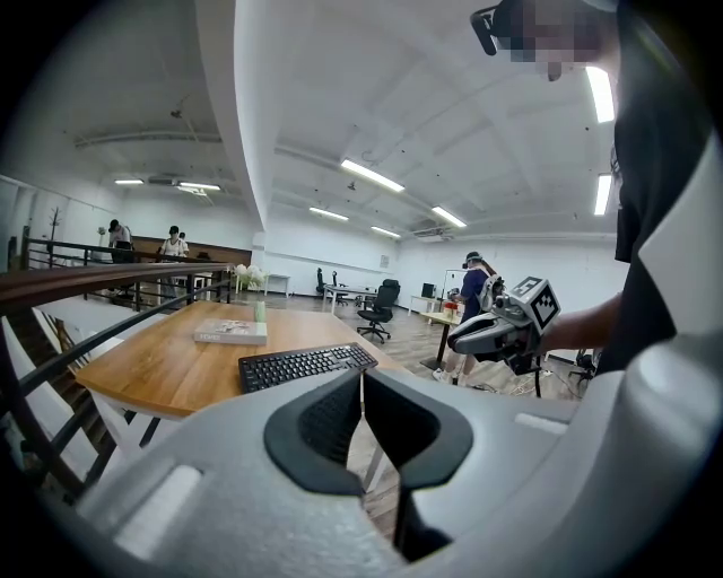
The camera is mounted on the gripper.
- farther from viewpoint the spot at pixel [450, 187] vs the spot at pixel [287, 297]: the spot at pixel [287, 297]
- d(the spot at pixel [450, 187], the spot at pixel [482, 203]): 117 cm
- depth margin the spot at pixel [386, 257] over the spot at pixel [296, 309]: 281 cm
- farther object (the spot at pixel [388, 257] | the spot at pixel [455, 196]): the spot at pixel [388, 257]
- the spot at pixel [482, 203] camera range: 378 cm
